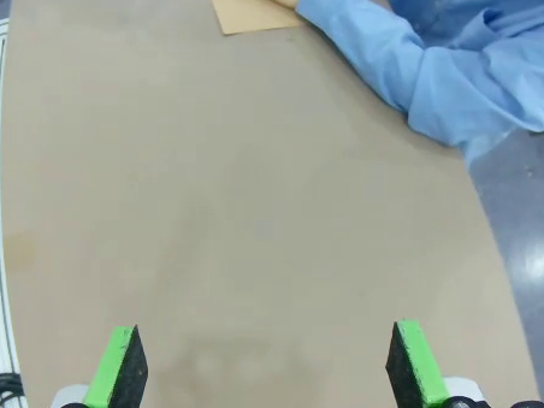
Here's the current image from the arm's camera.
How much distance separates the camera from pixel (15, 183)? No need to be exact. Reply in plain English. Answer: Looking through the camera, pixel (15, 183) is about 463 millimeters away.
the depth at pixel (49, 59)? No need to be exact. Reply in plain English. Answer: The camera is separated from pixel (49, 59) by 526 millimeters.
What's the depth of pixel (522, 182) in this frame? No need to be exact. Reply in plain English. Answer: The camera is separated from pixel (522, 182) by 1650 millimeters.
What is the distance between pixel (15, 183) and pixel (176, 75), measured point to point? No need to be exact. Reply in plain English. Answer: Measured point to point, pixel (15, 183) and pixel (176, 75) are 245 millimeters apart.
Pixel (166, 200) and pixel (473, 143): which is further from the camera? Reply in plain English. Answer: From the camera's viewpoint, the farther of pixel (166, 200) and pixel (473, 143) is pixel (473, 143).
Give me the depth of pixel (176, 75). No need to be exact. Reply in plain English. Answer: The estimated depth of pixel (176, 75) from the camera is 541 millimeters.
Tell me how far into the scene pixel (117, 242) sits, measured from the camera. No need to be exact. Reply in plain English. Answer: In camera coordinates, pixel (117, 242) has a depth of 458 millimeters.
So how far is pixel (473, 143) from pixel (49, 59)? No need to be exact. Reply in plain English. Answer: Between pixel (473, 143) and pixel (49, 59), the distance is 601 millimeters.
